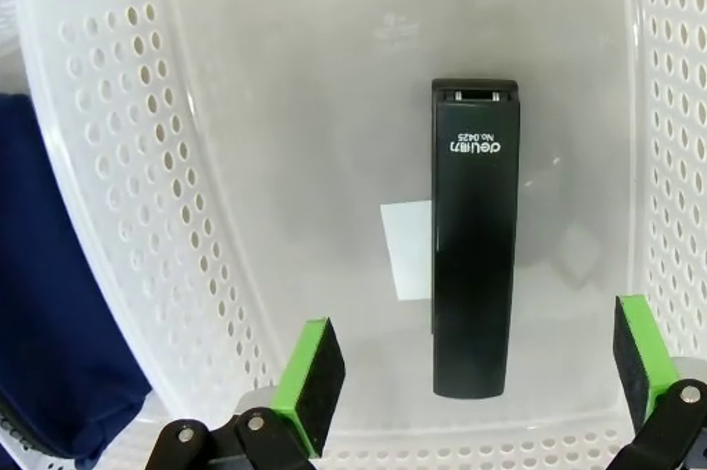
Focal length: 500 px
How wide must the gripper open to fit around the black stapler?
roughly 28 mm

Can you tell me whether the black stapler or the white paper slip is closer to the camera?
the black stapler

